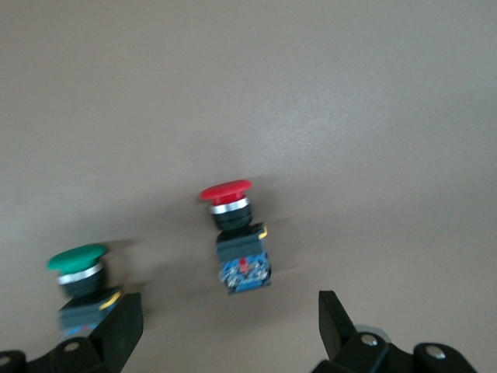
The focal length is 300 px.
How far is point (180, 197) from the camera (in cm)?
24.4
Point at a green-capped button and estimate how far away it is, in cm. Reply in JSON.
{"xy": [78, 259], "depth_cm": 22.2}
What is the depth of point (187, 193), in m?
0.244
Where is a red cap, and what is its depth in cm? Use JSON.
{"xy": [225, 193], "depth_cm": 21.9}
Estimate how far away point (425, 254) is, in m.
0.247
